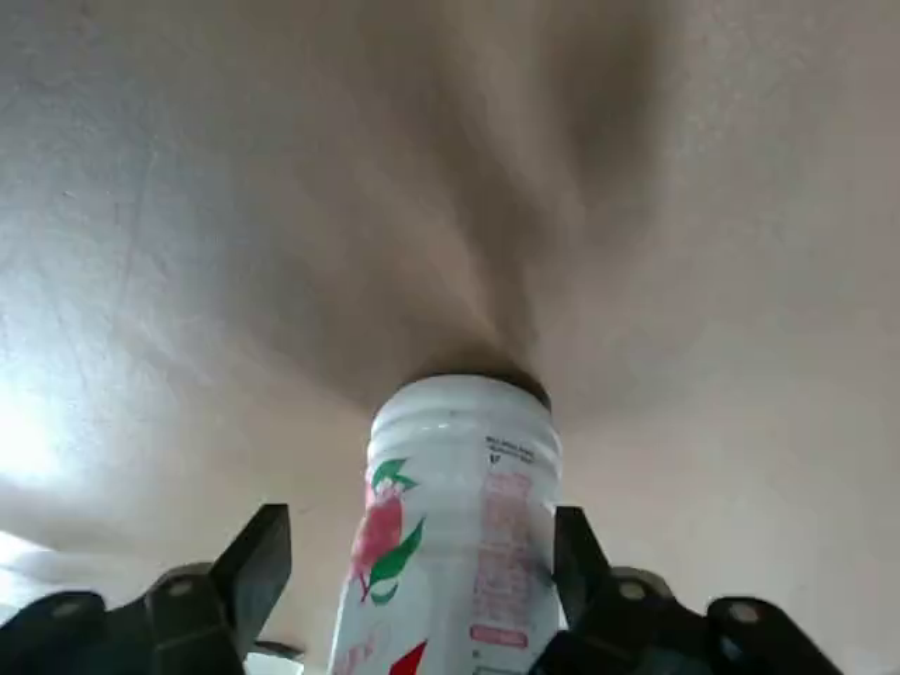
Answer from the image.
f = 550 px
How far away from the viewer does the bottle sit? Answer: 5.0 inches
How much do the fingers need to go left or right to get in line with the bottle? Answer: right: 0.3 inches
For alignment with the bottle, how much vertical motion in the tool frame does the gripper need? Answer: down: 0.1 inches
